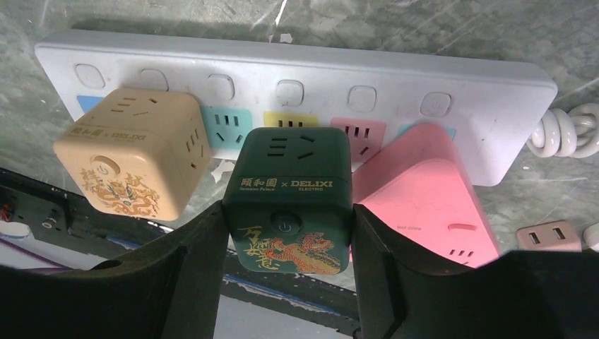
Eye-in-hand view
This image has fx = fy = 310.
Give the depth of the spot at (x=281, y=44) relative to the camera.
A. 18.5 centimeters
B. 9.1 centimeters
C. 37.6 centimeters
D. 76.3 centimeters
A
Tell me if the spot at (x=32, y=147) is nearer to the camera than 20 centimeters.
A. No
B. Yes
A
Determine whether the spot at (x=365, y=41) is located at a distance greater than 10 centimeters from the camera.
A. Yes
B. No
A
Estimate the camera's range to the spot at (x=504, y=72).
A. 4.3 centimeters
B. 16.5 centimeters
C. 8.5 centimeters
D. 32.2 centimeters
B
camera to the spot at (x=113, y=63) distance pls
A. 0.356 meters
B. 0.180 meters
B
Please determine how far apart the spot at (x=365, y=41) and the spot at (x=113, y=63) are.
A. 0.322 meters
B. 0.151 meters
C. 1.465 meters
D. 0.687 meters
B
